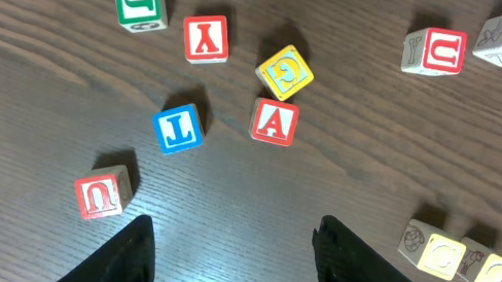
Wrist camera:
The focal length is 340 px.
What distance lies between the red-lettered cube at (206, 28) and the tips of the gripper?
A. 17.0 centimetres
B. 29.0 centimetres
A
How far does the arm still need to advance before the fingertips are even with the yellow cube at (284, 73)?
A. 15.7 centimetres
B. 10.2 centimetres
A
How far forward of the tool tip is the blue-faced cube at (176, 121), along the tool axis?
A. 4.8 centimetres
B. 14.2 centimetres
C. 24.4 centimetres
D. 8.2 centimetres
B
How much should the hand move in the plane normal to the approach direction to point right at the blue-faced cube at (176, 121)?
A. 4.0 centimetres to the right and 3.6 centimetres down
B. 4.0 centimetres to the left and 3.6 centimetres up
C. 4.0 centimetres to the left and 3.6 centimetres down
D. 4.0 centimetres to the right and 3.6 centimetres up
C
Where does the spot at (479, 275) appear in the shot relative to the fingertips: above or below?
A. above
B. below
B
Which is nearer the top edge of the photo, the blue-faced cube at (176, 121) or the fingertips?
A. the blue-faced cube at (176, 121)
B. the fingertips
A
